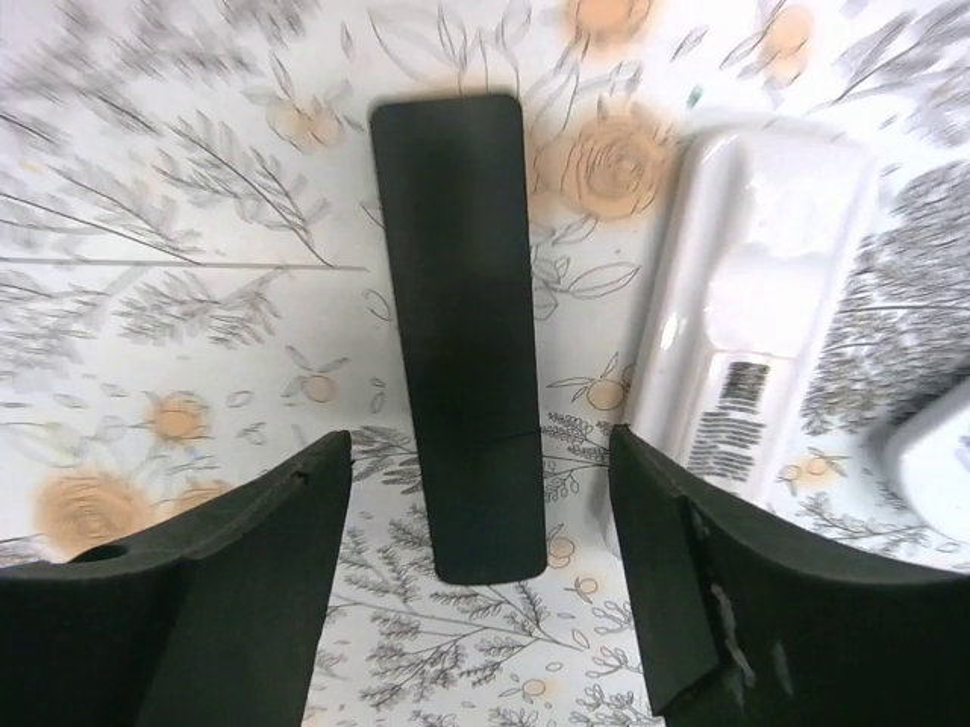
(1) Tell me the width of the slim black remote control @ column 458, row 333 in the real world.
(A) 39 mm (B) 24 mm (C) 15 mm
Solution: (A)
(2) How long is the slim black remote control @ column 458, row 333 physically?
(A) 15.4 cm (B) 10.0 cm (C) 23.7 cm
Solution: (A)
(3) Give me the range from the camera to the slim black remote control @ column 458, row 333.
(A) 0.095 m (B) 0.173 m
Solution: (B)
